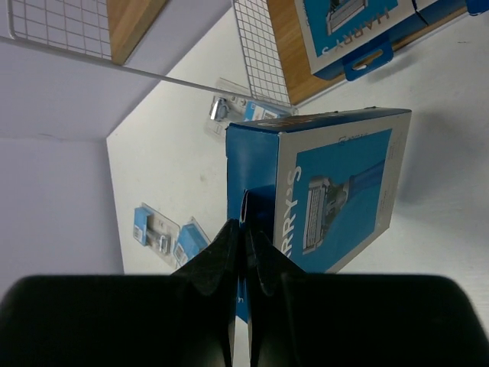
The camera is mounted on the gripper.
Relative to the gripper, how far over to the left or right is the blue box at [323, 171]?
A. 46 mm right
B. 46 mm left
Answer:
A. 46 mm right
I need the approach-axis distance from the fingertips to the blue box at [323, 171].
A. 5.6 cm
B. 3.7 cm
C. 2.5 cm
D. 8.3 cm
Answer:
C. 2.5 cm
